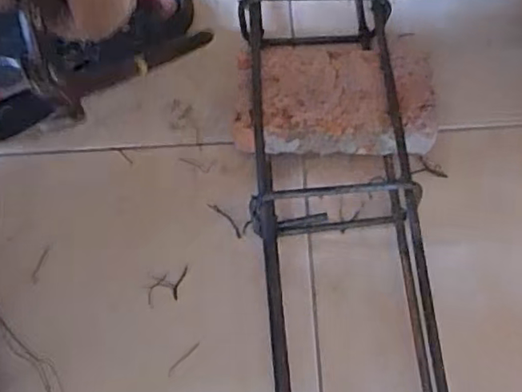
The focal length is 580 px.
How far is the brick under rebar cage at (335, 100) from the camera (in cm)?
54.1
